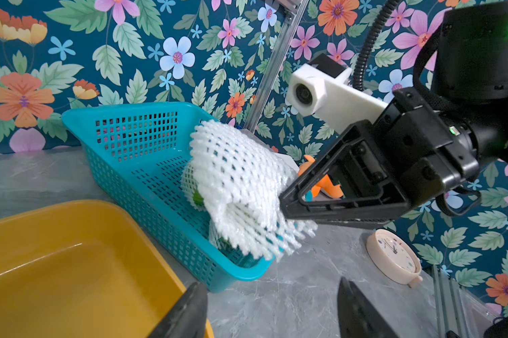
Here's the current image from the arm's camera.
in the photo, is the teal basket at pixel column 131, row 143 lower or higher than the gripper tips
Higher
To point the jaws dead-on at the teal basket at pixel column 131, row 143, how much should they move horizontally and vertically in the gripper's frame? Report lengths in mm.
left: 270, down: 69
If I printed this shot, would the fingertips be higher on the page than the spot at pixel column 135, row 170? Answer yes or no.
No
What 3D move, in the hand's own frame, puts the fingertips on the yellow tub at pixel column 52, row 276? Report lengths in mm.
left: 254, down: 133, forward: 112
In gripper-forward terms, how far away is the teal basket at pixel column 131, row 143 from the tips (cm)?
33.0
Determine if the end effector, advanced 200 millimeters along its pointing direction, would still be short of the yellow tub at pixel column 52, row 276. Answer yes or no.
No
